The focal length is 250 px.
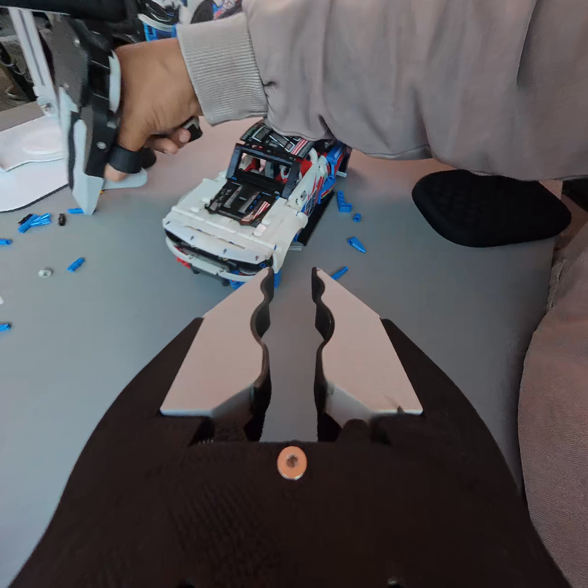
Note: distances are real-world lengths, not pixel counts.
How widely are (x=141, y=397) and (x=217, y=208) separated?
19.3 centimetres

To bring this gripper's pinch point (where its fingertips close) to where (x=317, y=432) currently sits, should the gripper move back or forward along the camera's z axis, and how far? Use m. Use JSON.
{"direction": "forward", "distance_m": 0.027}

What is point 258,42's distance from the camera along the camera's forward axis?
0.193m

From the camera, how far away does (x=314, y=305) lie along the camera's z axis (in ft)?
0.772

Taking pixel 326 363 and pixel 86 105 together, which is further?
pixel 86 105

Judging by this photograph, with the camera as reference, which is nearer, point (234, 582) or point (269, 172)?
point (234, 582)

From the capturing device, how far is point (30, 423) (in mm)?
170

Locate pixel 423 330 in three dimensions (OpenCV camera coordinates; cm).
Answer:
(12.0, 3.4, 22.9)

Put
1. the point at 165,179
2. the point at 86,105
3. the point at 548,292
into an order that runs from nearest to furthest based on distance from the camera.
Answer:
1. the point at 86,105
2. the point at 548,292
3. the point at 165,179

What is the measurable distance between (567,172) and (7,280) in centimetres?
50.8

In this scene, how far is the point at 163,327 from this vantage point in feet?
0.700

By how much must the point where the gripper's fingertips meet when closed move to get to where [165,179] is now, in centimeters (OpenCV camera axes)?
(-16.6, -13.4, 16.6)

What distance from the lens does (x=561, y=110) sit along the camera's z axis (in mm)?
183

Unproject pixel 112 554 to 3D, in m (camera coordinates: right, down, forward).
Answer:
(-0.029, 0.041, 0.039)

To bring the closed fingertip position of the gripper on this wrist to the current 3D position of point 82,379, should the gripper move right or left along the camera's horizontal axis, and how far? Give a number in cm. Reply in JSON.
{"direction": "left", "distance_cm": 16.1}

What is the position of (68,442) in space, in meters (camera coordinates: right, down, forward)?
(-0.152, 0.100, 0.166)

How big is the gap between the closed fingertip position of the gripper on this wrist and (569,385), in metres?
0.202

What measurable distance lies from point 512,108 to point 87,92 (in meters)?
0.326

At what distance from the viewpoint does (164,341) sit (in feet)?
0.680

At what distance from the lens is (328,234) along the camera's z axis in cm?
28.5

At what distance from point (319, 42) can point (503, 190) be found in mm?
285

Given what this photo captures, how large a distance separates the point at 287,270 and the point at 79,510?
22.1 cm

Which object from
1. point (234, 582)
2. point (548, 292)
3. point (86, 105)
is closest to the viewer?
point (234, 582)

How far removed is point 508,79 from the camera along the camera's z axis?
18.1 centimetres

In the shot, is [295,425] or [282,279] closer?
[295,425]

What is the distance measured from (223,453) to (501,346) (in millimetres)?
268

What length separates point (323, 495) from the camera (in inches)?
1.80
